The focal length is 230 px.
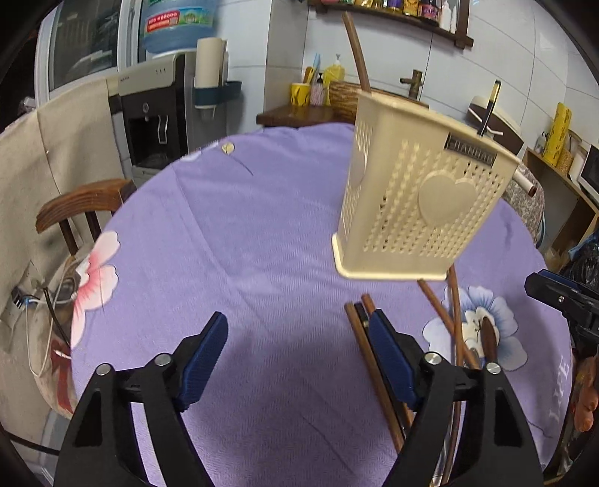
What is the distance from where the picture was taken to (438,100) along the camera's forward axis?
0.774 metres

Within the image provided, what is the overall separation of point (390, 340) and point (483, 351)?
0.564 ft

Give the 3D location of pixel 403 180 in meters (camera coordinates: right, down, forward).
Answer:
(0.070, -0.048, 0.138)

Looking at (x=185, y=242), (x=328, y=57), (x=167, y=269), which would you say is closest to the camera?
(x=167, y=269)

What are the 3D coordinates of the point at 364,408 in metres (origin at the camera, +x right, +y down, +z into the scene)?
(0.046, 0.109, 0.128)

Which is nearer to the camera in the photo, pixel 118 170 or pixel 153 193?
pixel 153 193

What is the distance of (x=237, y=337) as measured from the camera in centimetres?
16.0

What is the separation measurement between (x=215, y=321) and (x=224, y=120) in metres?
0.907

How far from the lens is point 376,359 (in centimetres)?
15.3

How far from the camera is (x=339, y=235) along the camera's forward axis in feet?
0.754

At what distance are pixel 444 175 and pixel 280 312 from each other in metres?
0.162

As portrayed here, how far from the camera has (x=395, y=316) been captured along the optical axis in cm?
18.5

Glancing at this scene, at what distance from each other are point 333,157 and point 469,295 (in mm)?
320

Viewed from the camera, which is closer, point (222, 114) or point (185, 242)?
point (185, 242)

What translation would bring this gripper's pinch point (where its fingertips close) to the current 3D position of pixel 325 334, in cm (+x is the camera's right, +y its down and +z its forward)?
(2.0, 2.9, 3.9)

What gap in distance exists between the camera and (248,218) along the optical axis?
10.16 inches

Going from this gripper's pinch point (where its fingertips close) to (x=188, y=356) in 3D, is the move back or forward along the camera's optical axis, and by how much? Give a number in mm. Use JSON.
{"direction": "back", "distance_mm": 58}

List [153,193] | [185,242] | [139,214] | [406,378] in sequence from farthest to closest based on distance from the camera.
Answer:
[153,193], [139,214], [185,242], [406,378]

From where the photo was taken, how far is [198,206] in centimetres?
26.6

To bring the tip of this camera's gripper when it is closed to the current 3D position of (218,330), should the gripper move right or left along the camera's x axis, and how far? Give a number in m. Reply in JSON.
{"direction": "left", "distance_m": 0.037}

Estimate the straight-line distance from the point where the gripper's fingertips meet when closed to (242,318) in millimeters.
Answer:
63

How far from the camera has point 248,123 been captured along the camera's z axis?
0.781 meters

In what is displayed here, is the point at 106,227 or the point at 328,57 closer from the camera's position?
the point at 106,227

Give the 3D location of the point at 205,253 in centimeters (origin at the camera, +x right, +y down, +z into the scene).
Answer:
(-9.3, 0.1, 21.5)

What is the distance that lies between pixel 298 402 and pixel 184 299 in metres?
0.123

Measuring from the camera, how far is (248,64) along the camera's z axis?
61.0cm

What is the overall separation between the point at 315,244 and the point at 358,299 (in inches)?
2.99
